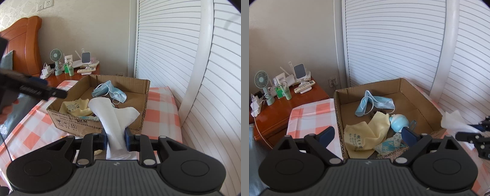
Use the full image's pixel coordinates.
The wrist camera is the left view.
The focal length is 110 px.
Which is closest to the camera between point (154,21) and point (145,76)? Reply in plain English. Looking at point (154,21) and point (145,76), what sits nearer the lens is point (154,21).
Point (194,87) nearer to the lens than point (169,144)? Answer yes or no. no
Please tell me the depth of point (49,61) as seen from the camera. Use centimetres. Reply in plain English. The distance between the camera and point (49,61) comes out to 88.5 cm.
